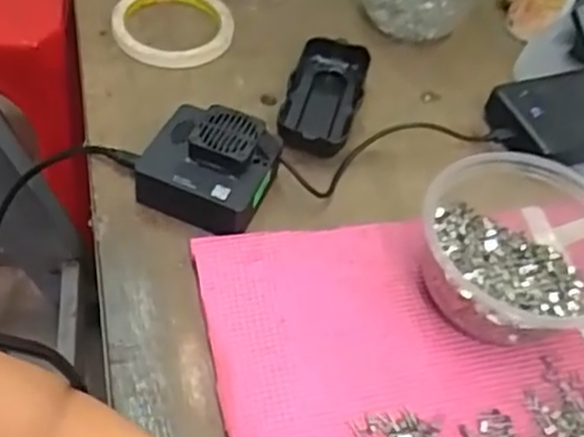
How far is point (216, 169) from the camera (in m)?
0.443
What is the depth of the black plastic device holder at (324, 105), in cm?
52.7
